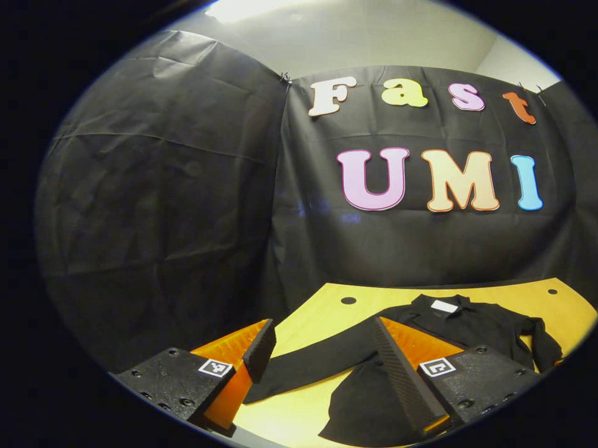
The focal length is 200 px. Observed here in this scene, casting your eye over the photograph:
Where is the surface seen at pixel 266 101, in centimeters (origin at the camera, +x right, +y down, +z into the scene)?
(-21.5, -78.8, 91.0)

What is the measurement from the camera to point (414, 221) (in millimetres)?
675

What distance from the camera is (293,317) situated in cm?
50.6

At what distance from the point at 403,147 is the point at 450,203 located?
329mm

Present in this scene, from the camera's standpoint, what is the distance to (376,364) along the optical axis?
263 millimetres

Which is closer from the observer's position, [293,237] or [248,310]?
[248,310]

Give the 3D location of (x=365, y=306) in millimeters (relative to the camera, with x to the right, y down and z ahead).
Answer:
(193, 285, 524)

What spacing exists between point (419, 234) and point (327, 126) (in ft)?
2.371

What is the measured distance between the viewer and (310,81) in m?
0.929

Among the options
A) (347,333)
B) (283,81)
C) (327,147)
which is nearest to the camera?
(347,333)

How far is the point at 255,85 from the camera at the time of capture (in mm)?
817

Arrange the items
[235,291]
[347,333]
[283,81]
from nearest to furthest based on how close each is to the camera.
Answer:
1. [347,333]
2. [235,291]
3. [283,81]

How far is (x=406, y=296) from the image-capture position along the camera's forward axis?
1.791ft

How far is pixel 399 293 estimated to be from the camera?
575mm

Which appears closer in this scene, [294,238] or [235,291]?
[235,291]

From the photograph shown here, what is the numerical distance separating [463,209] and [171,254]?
1021 millimetres

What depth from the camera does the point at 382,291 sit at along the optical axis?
61.2cm

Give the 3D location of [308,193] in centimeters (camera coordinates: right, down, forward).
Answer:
(4.4, -16.5, 92.1)

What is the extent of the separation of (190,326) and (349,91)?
52.62 inches

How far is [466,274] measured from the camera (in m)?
0.560

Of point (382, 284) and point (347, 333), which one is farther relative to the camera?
point (382, 284)

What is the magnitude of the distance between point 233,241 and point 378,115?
0.881 meters

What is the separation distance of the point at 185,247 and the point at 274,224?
484mm
